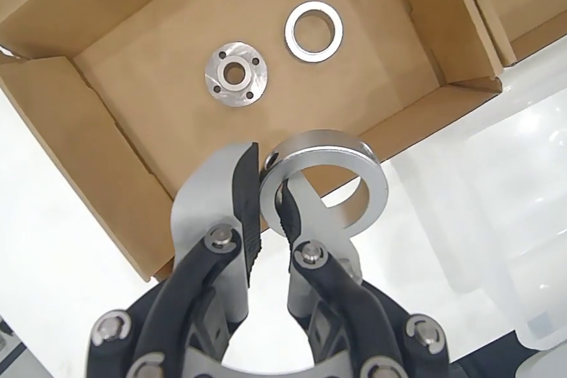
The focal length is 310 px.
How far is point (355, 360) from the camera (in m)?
0.064
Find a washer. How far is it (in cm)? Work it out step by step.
Position in the image: (308, 8)
Edges: (314, 0), (314, 62)
Span in the image = 62 − 0 = 62 px
True span ≈ 5.1 cm
Distance = focal length × true span ÷ span in the image = 310 × 5.1 ÷ 62 = 25.5 cm
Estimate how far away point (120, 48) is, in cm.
28.1
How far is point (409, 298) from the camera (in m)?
0.331
